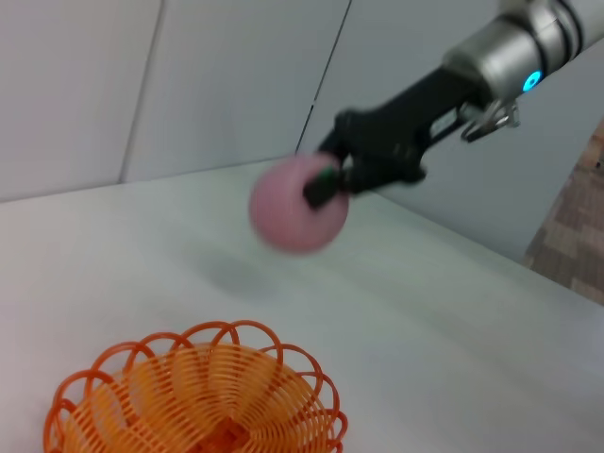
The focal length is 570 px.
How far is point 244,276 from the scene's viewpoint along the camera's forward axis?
1.672ft

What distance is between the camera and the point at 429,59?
2.634ft

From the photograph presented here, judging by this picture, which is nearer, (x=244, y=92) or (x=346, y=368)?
(x=346, y=368)

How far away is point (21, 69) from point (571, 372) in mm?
547

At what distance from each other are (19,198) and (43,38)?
140mm

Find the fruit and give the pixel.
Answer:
[297, 203]

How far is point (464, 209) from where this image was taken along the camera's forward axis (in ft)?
2.705

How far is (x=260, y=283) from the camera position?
0.508 m

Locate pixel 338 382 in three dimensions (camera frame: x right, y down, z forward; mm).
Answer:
(31, 111, 415)

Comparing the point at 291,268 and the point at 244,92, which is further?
the point at 244,92

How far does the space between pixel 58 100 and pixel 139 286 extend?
177 mm

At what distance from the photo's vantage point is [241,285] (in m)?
0.493

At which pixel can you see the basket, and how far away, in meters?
(193, 396), 0.323 meters

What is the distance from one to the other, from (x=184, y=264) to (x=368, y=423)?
0.206m

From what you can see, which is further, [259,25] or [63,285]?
[259,25]

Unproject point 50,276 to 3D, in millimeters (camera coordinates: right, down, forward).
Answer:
(-177, 34, 419)

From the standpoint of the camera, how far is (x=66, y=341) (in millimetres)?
363

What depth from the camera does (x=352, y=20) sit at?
0.843 metres

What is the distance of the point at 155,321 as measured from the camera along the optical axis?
16.17 inches
